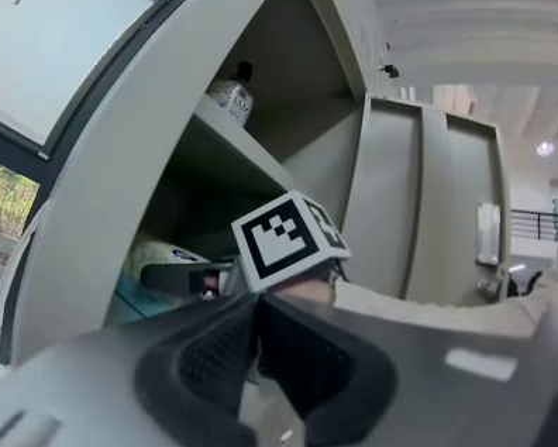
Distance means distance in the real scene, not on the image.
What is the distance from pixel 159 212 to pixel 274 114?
35.4 cm

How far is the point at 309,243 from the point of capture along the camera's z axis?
6.60 inches

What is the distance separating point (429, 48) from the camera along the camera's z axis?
113.8 centimetres

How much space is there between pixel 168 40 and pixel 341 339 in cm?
13.0

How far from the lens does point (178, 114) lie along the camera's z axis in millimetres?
70

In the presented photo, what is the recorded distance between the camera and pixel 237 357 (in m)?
0.09

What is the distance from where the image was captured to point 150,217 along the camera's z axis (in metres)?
0.45

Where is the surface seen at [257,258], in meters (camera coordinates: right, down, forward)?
(-0.017, 0.029, 0.173)

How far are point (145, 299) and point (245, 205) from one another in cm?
24.6

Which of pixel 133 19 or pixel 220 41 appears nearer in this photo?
pixel 220 41

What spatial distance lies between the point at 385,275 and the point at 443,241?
89mm

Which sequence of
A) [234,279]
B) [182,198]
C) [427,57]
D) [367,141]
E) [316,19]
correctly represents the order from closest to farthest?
[234,279]
[316,19]
[367,141]
[182,198]
[427,57]

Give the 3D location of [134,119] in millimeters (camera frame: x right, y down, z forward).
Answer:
(-49, -35, 57)

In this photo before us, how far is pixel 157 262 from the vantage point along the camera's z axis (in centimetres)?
21.0

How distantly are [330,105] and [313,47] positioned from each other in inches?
4.91

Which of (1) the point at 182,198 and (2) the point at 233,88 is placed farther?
(1) the point at 182,198

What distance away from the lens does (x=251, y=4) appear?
84mm

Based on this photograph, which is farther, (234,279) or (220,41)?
(234,279)

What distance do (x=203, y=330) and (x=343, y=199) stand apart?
279 mm

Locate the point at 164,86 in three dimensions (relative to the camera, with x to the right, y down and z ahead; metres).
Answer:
(-0.042, -0.051, 0.062)

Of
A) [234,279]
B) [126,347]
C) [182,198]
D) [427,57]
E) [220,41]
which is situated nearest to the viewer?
[126,347]

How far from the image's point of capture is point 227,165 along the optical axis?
257 mm

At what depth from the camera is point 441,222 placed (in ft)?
0.84
